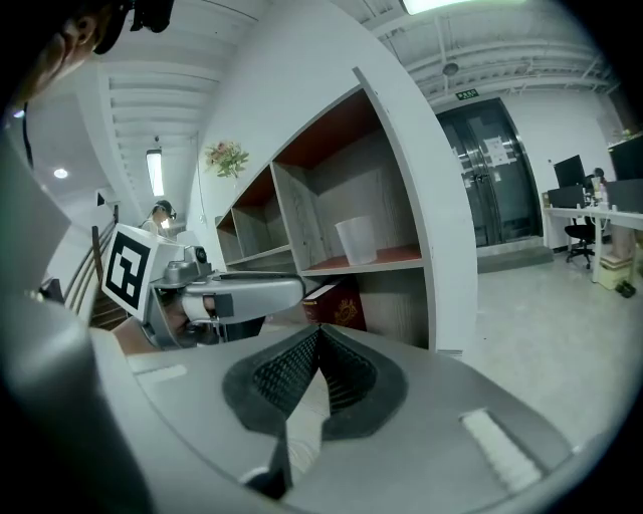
- Which object lies further away from the lens, the spot at pixel (x=325, y=137) or the spot at pixel (x=456, y=220)? Reply in plain English.
- Between the spot at pixel (x=325, y=137) and the spot at pixel (x=456, y=220), the greater distance from the camera belongs to the spot at pixel (x=325, y=137).
- Which of the spot at pixel (x=312, y=258) or the spot at pixel (x=367, y=251) is the shorter distance from the camera? Reply in plain English.
- Weighing the spot at pixel (x=312, y=258) against the spot at pixel (x=367, y=251) for camera distance, the nearer is the spot at pixel (x=367, y=251).
- Based on this photo, what's the distance between the spot at pixel (x=456, y=220) and the dark red box at pixel (x=337, y=304)? [cm] Reply in plain English.
- The distance from the spot at pixel (x=456, y=220) to the dark red box at pixel (x=337, y=304) is 31.2 centimetres.
